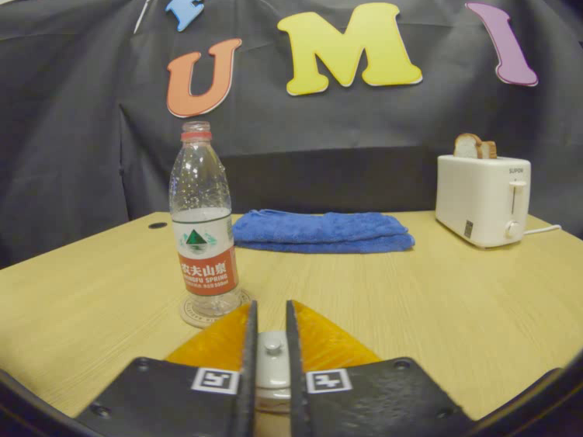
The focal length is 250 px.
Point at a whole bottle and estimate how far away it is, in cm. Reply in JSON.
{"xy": [199, 182], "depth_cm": 20.8}
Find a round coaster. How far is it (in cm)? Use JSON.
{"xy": [199, 320], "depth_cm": 22.0}
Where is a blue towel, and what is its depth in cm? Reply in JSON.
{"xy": [361, 233], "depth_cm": 40.9}
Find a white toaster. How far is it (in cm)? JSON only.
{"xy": [481, 184], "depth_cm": 29.4}
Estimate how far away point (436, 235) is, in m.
0.40
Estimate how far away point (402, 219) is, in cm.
52.2
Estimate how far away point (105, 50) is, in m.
0.74
